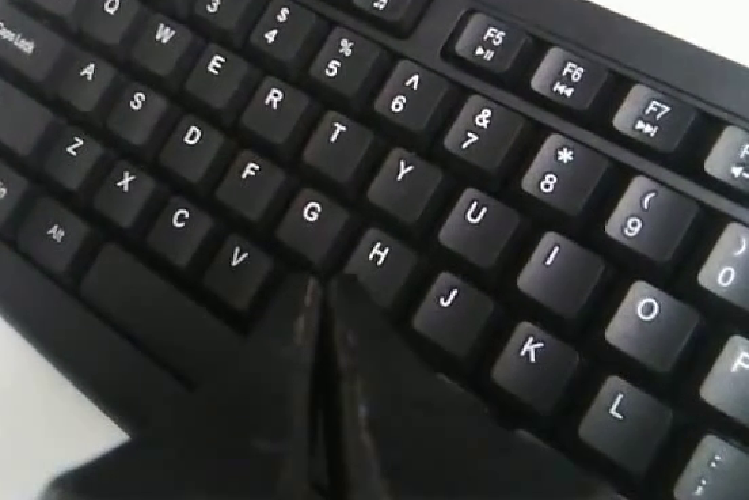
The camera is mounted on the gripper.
What is the two-direction offset between the gripper axis and the keyboard at <228, 83>? Reply in plain English.
2.3 cm to the left and 3.5 cm up in the gripper's own frame.

Estimate the distance from the camera to the keyboard at <228, 83>. Reply in plain English.
17.2 cm from the camera.

